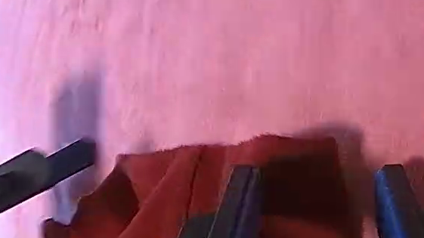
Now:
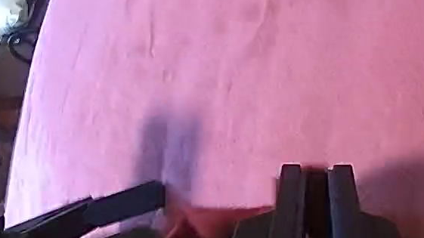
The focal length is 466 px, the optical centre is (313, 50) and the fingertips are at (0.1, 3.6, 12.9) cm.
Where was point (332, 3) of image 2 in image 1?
out of view
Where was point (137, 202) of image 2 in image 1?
[71, 162]
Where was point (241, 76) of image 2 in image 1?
[163, 18]
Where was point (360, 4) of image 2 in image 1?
out of view
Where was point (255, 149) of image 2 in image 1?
[174, 88]
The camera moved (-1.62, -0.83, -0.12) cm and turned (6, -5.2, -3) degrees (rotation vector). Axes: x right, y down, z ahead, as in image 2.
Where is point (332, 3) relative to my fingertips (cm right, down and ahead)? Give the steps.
Match in image 1: out of view, so can't triangulate
Depth by eye ~ 18.3 cm
Right of the camera = (x - centre x) * depth / focal length = (332 - 313) * 18.3 / 466 = 0.7 cm
Down from the camera = (y - centre y) * depth / focal length = (3 - 50) * 18.3 / 466 = -1.8 cm
Offset = (right, down, depth) - fingertips = (0.7, -1.8, 18.3) - (0.1, 3.6, 12.9) = (0.6, -5.4, 5.4) cm
Would closing now pinch that exact spot? no
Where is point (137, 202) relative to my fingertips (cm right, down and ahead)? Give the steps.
Match in image 1: (71, 162)
Lens distortion: too large to triangulate
Depth by eye ~ 22.2 cm
Right of the camera ~ -9.2 cm
Down from the camera ~ 7.9 cm
Offset = (right, down, depth) - fingertips = (-9.2, 7.9, 22.2) - (0.1, 3.6, 12.9) = (-9.3, 4.3, 9.3) cm
Would closing now pinch that exact spot? no
